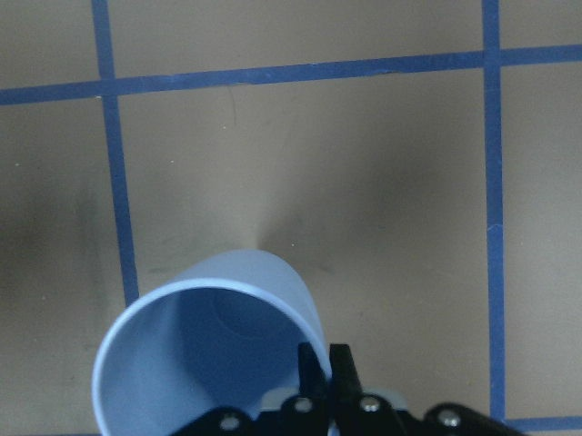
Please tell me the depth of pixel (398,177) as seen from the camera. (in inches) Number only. 10.4
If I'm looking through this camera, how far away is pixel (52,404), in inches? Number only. 11.5
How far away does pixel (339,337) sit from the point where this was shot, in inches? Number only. 10.9
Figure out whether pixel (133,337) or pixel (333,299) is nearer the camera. pixel (133,337)
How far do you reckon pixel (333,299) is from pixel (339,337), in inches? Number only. 1.0
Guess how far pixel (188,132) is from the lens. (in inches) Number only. 10.4
